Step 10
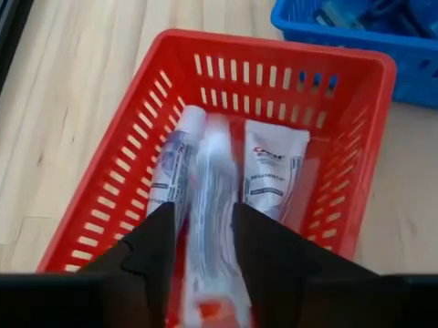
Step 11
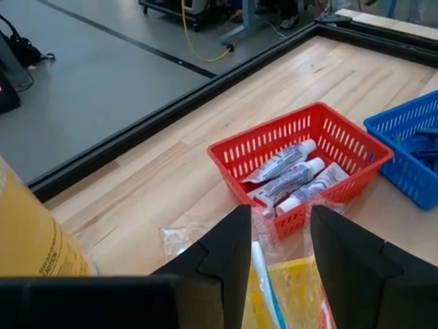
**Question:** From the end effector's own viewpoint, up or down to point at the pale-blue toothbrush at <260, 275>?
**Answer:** down

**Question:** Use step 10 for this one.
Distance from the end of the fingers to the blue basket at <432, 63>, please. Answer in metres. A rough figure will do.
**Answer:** 0.12 m

